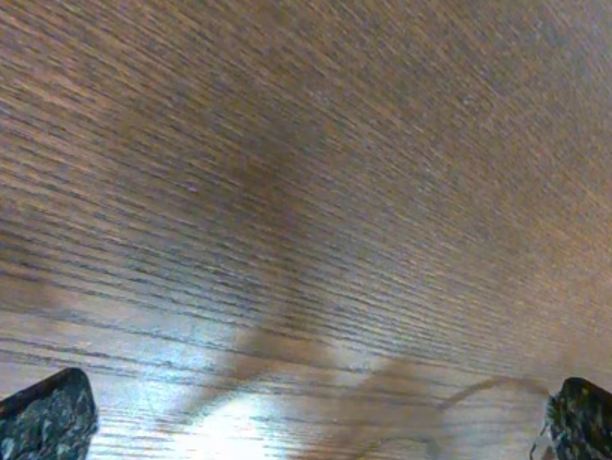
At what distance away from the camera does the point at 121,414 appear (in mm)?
126

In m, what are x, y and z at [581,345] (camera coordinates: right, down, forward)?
(0.129, 0.054, 0.220)

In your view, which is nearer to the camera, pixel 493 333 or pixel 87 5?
pixel 87 5

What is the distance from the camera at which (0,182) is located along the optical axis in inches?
3.69

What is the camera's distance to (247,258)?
0.405 feet

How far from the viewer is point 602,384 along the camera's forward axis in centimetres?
24.8

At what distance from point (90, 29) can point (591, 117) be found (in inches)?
6.05

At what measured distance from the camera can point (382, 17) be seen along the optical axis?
4.46 inches

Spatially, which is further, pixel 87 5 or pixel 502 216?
pixel 502 216

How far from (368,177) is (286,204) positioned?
0.95 inches

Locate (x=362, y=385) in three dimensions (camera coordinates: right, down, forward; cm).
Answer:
(1.9, 5.2, 16.2)

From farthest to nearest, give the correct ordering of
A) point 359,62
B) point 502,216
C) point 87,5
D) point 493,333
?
point 493,333, point 502,216, point 359,62, point 87,5

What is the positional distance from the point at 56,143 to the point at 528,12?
4.87 inches

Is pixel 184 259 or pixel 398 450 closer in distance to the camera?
pixel 184 259

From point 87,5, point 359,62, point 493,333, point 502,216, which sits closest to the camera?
point 87,5

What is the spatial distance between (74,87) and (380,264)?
0.299 ft

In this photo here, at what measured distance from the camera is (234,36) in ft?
0.332

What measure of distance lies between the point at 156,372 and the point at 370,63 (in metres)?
0.093

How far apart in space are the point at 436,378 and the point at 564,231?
0.242 ft

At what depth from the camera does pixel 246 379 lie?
0.139 meters

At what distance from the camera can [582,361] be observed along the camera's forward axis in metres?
0.227

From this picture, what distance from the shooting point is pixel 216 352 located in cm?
13.1

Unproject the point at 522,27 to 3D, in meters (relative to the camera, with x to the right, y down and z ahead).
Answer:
(0.061, -0.057, 0.132)
